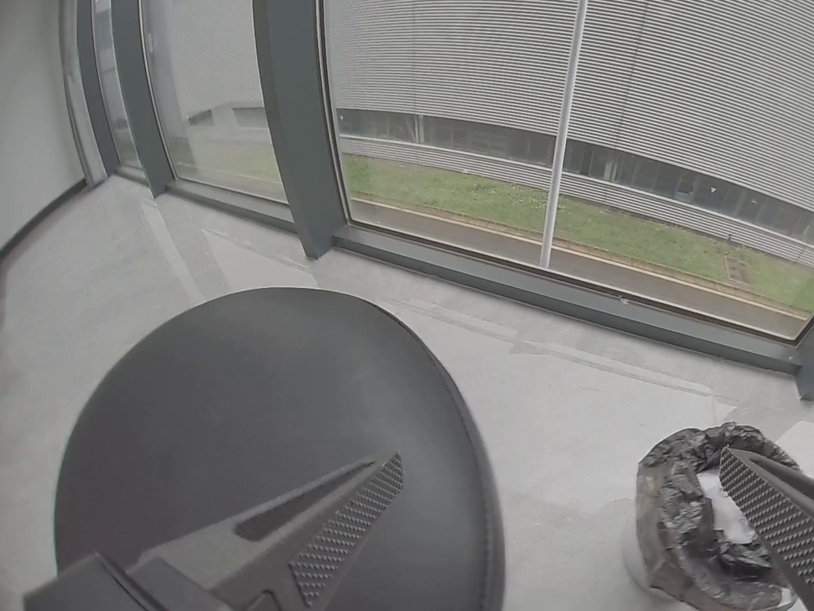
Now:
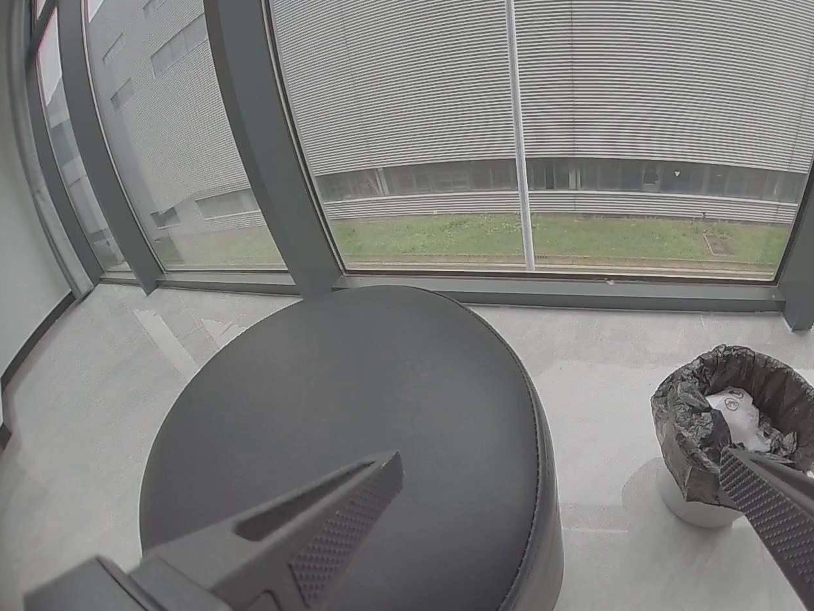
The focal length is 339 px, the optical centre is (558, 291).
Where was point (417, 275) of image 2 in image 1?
[423, 245]
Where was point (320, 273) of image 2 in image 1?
[323, 219]
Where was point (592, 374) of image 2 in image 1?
[582, 400]
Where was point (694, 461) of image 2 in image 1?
[670, 556]
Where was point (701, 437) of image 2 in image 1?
[684, 532]
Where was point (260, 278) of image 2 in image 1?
[264, 208]
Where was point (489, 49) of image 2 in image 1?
[551, 17]
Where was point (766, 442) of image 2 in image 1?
[749, 533]
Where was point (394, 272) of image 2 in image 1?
[401, 235]
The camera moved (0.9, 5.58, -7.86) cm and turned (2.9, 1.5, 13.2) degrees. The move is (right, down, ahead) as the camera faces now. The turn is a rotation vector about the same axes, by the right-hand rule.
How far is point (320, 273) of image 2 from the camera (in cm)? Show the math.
In image 1: (323, 219)
Lens distortion: too large to triangulate
Depth ≈ 92.8 cm
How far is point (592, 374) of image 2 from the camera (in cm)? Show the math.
In image 1: (582, 400)
Lens distortion: small
Without the rotation = (582, 400) rotated by (-2.9, -1.5, -13.2) degrees = (600, 411)
Parallax in y = 411 - 374 = 37 px
Pixels from centre = 411 - 291 = 120 px
Depth = (focal length × move down - pixels from centre × move ahead) / parallax = (339 × 5.58 - 120 × (-7.86)) / 37 = (1891.62 - (-943.2)) / 37 = 2834.82 / 37 = 76.6 cm
